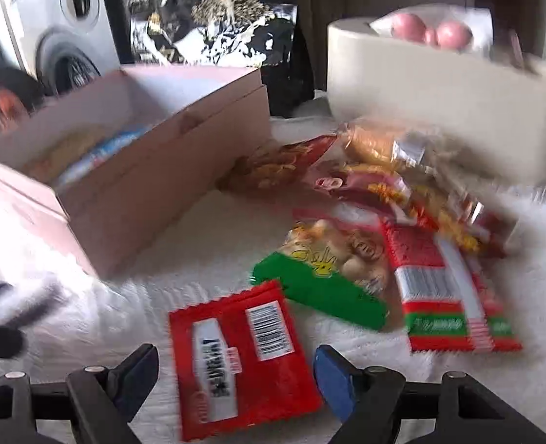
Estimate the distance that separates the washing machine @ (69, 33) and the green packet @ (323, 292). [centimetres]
About 104.9 centimetres, straight-line.
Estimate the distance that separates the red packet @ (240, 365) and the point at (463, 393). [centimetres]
About 10.5 centimetres, straight-line.
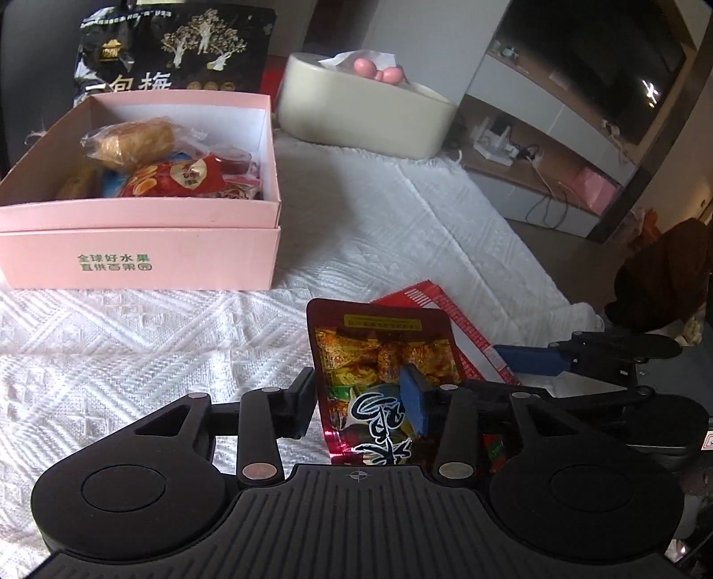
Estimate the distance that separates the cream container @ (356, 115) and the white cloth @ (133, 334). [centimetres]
About 34.1 centimetres, straight-line.
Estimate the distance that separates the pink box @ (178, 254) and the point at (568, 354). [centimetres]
About 24.7 centimetres, straight-line.
